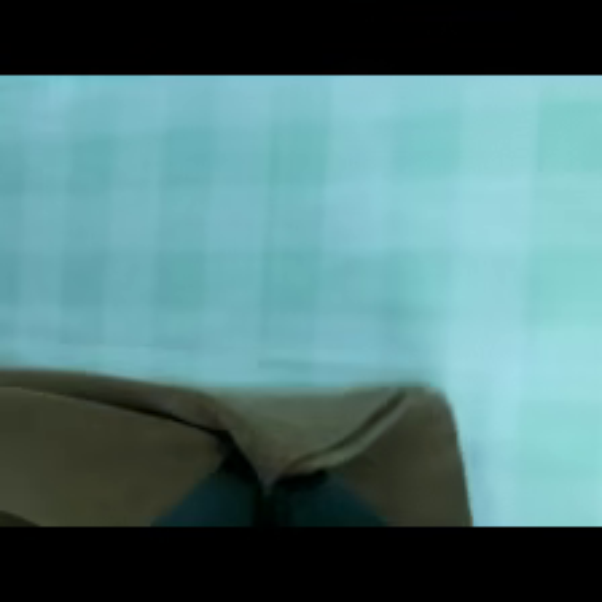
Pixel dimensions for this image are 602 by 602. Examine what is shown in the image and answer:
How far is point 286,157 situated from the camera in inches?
15.53

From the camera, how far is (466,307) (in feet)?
1.15

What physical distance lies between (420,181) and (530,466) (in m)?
0.17

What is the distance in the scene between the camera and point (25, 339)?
46.6 centimetres

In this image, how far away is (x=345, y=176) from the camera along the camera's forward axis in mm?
377

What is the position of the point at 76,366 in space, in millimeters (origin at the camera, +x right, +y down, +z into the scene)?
(-135, 24, 450)

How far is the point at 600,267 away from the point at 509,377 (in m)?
0.07

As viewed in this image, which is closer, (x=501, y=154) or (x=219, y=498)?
(x=219, y=498)

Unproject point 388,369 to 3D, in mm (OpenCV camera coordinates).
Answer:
(75, 21, 365)

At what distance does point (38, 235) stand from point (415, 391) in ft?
0.98

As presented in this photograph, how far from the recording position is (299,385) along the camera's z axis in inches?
15.21

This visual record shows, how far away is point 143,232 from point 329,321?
0.15 metres

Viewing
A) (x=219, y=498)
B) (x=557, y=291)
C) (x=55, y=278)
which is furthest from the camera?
(x=55, y=278)

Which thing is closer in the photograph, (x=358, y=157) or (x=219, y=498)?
(x=219, y=498)

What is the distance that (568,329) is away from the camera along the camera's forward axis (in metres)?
0.33

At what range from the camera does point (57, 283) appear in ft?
1.50

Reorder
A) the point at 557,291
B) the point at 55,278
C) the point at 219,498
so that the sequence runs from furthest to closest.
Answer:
the point at 55,278
the point at 557,291
the point at 219,498

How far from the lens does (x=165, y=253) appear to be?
1.381ft

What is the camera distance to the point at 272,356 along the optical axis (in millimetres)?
391

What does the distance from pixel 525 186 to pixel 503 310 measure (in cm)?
6.9

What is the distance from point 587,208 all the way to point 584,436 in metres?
0.12

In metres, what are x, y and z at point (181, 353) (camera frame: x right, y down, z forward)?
(-0.054, 0.013, 0.414)
